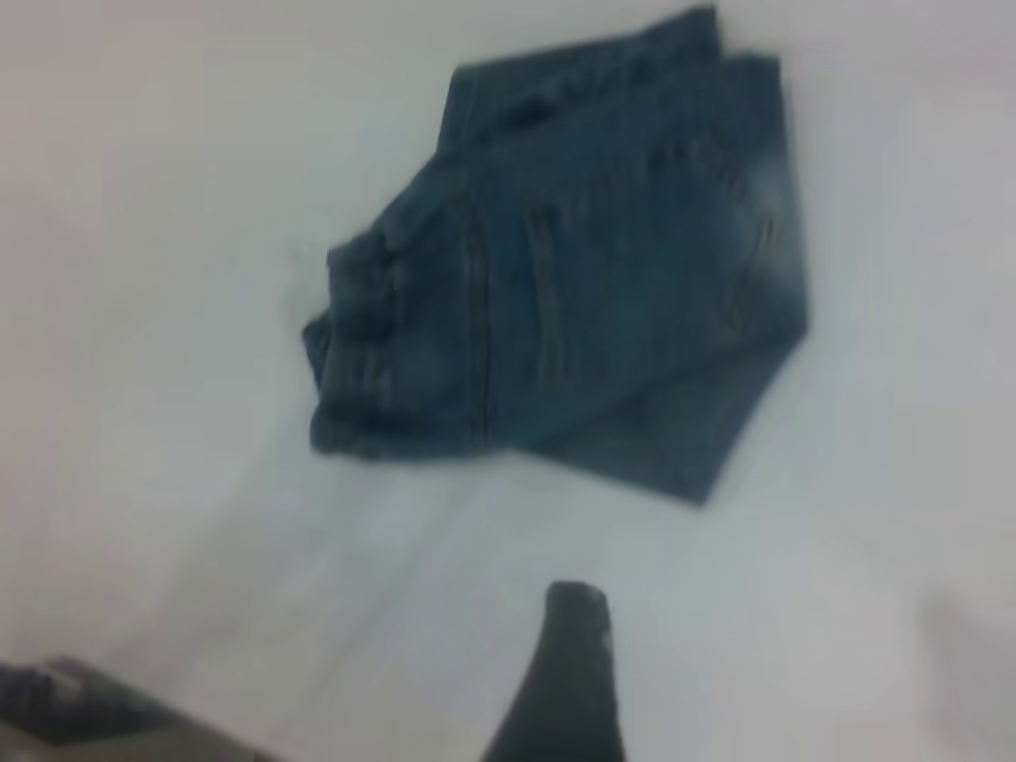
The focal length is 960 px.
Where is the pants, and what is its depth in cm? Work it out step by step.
Pixel: (588, 272)
Endpoints: (381, 213), (803, 267)
Size in pixels = sqrt((803 - 381)^2 + (267 - 213)^2) = 425 px
Real size: about 26.9 cm
Depth = focal length * real size / size in pixels = 960 * 26.9 / 425 = 60.8 cm
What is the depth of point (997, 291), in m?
0.496
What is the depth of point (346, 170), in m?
0.669
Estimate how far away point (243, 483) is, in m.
0.666
